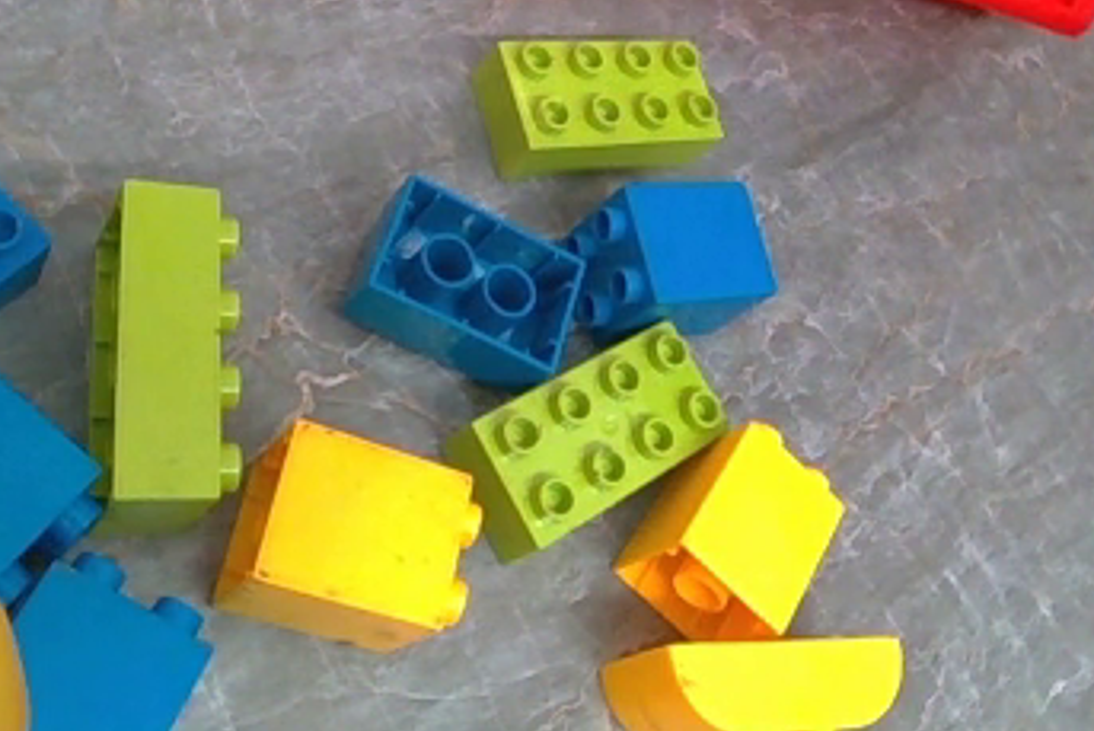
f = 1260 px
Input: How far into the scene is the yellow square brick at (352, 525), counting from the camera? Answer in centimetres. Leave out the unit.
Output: 24
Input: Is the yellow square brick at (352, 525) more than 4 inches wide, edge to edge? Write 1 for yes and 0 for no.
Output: 0
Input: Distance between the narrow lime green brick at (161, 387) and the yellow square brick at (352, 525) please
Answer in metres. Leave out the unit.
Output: 0.04
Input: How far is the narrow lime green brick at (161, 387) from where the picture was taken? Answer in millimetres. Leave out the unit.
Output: 233
